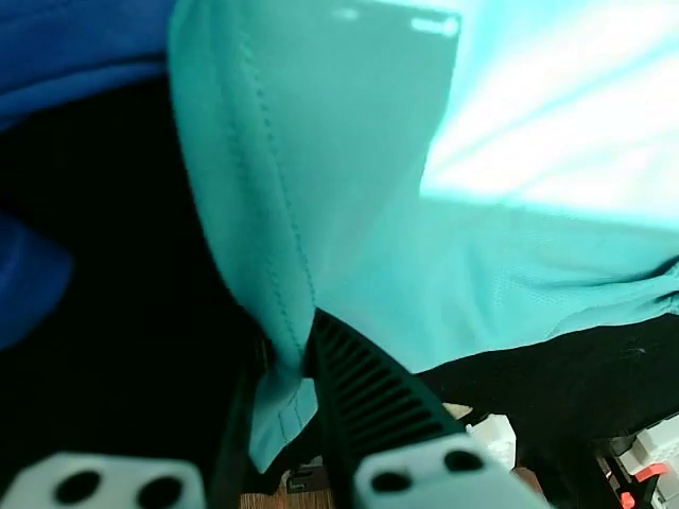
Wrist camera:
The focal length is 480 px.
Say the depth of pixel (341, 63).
105 millimeters

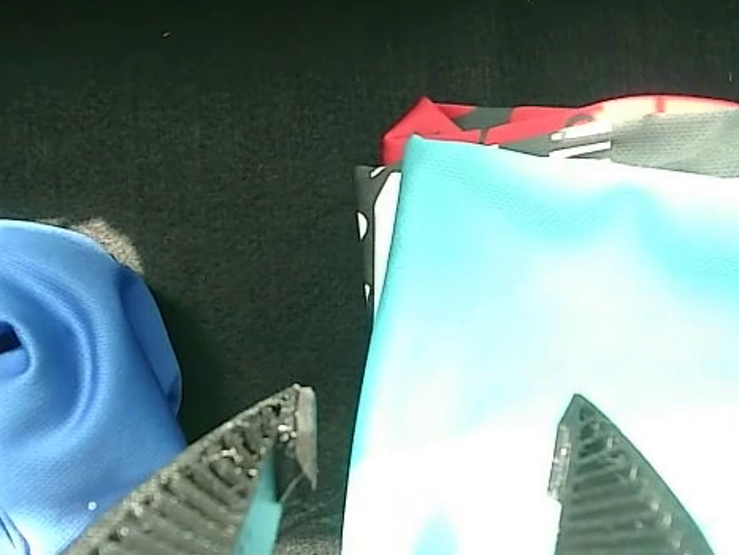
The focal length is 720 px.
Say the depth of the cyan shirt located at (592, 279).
194 millimeters

